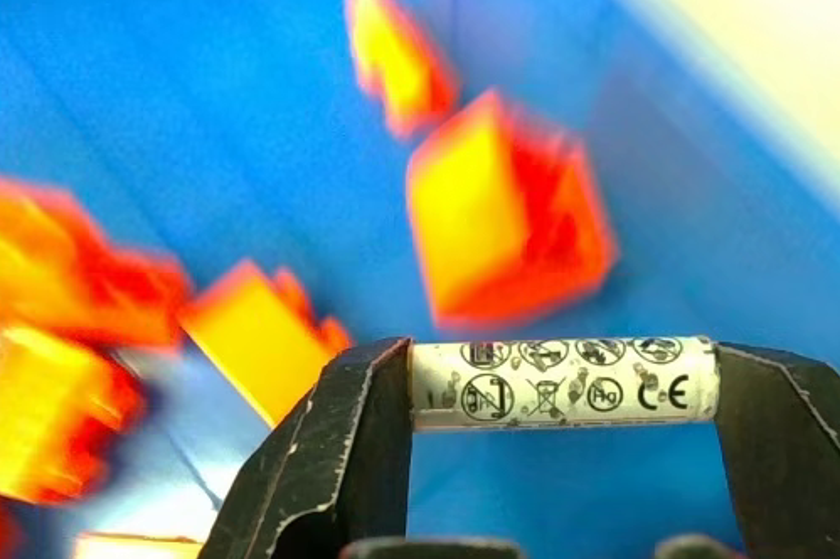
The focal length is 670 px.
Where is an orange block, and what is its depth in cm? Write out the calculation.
Position in the image: (403, 68)
Endpoints: (357, 77), (421, 31)
Size in the image = sqrt((421 - 357)**2 + (77 - 31)**2) = 79 px
True size ~ 2.1 cm
Distance = focal length * true size / size in the image = 670 * 2.1 / 79 = 17.8 cm
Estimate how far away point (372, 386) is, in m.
0.080
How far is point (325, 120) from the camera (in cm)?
17.0
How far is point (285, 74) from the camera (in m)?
0.172
